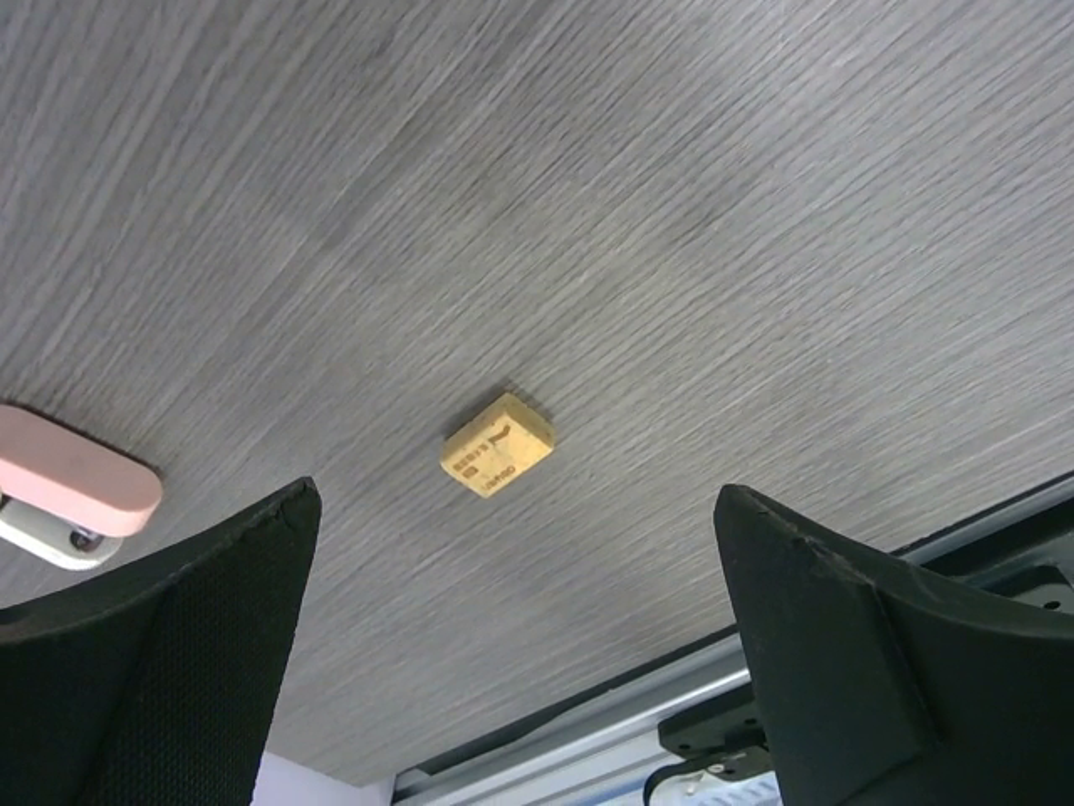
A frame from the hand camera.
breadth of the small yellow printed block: 0.9 inches.
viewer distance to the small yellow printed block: 8.1 inches.
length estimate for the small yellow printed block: 1.4 inches.
